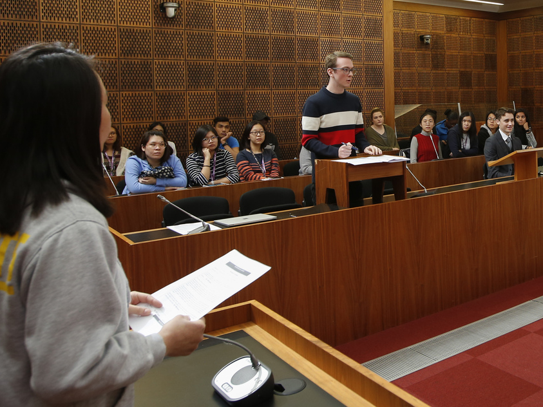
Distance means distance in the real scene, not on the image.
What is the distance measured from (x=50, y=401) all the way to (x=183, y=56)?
701 centimetres

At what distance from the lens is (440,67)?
39.8 feet

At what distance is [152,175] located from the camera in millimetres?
4935

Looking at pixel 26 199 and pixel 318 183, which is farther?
pixel 318 183

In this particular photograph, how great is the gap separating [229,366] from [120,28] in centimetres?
644

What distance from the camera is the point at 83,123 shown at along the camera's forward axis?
91 centimetres

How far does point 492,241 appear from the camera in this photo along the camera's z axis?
4104 mm

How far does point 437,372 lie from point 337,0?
23.3 ft

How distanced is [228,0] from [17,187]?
7.42m

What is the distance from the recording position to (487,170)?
20.2ft

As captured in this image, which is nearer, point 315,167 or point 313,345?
point 313,345

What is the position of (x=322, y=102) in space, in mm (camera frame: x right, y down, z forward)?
(385, -765, 4090)

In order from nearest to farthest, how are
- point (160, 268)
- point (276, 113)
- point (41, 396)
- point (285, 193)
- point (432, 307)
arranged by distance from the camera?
point (41, 396) → point (160, 268) → point (432, 307) → point (285, 193) → point (276, 113)

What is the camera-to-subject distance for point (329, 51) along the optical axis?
8632mm

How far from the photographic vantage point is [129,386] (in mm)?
965

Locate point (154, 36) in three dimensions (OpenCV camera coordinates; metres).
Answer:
(-1.56, -2.24, 7.13)

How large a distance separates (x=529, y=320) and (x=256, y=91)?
545cm

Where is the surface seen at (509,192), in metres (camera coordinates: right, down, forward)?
(1.83, -0.08, 4.21)

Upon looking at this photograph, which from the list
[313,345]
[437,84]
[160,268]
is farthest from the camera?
[437,84]

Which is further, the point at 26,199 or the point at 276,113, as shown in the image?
the point at 276,113

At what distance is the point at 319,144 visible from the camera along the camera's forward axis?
3963mm

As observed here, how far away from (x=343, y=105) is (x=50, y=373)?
11.7 feet

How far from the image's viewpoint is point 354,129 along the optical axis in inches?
165
